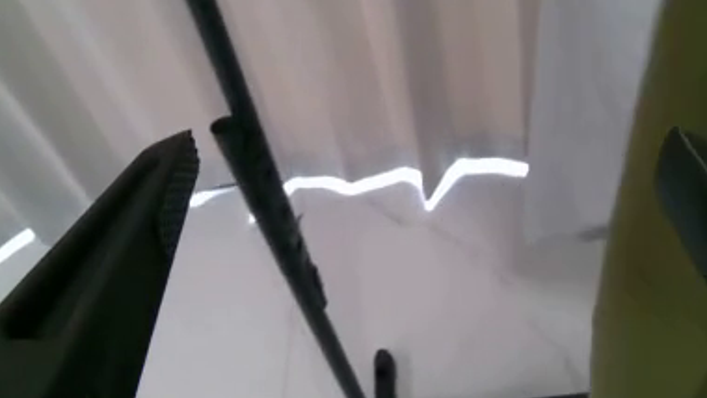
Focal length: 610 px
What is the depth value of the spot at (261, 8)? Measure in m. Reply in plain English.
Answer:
The distance from the camera to the spot at (261, 8) is 1.11m.
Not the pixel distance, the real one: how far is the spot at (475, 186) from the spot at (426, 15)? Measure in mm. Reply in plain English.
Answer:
Measured in 3D, the distance from the spot at (475, 186) to the spot at (426, 15) is 429mm.
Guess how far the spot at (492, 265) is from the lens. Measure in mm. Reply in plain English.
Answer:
The camera sees the spot at (492, 265) at a depth of 1217mm.
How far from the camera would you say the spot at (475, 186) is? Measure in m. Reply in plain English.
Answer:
The spot at (475, 186) is at a depth of 1.36m.
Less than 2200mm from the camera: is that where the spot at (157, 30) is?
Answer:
yes
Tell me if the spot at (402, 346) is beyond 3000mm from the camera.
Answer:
no
